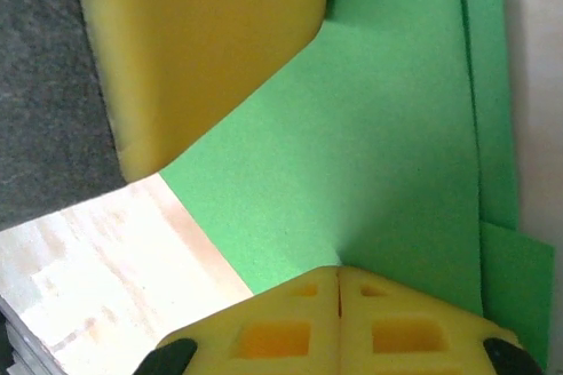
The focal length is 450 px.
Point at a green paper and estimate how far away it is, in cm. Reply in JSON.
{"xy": [516, 262], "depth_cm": 6.8}
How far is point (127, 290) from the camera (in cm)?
16.1
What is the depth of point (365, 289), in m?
0.081
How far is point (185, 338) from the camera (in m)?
0.064
